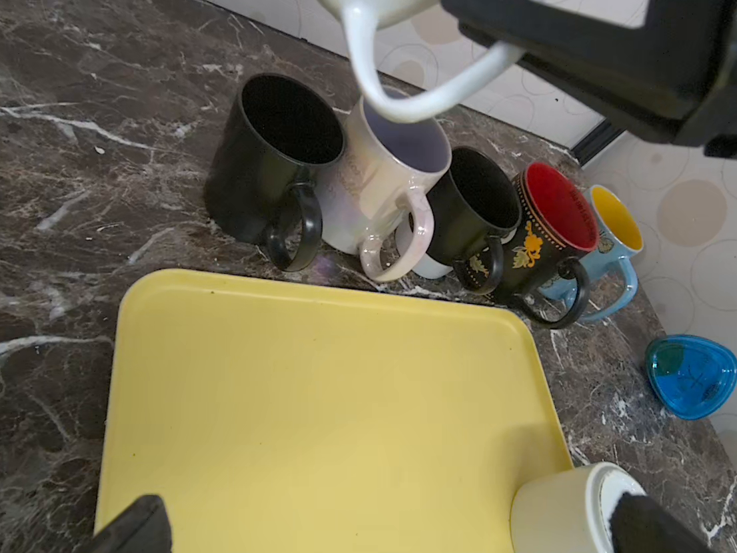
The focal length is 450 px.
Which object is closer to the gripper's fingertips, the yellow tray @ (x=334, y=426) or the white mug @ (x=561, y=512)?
the yellow tray

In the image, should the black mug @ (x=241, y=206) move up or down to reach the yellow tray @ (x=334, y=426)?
down

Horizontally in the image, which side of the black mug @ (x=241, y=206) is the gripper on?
right

